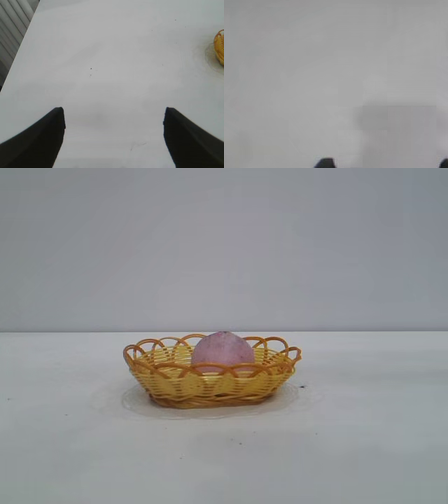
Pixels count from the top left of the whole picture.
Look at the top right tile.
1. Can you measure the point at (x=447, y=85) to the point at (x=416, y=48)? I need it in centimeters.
About 4.6 centimeters apart.
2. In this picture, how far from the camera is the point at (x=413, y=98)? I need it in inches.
That's 14.3 inches.
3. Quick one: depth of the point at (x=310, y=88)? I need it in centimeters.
37.6 centimeters.
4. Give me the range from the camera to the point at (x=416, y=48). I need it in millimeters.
Looks like 364 millimeters.
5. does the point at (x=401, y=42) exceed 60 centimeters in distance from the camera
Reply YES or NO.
NO
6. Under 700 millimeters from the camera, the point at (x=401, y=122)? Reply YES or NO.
YES
